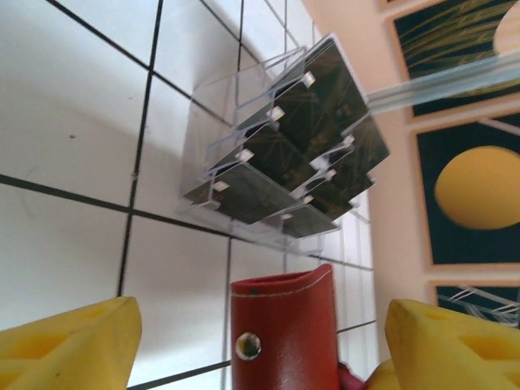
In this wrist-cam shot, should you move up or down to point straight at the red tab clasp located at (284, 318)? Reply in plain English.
Go down to aim at the red tab clasp located at (284, 318).
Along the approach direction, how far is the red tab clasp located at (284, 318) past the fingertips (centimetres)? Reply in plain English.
I'd say 1.1 centimetres.
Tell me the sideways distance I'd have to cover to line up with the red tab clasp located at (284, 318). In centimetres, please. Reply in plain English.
About 0.8 centimetres right.
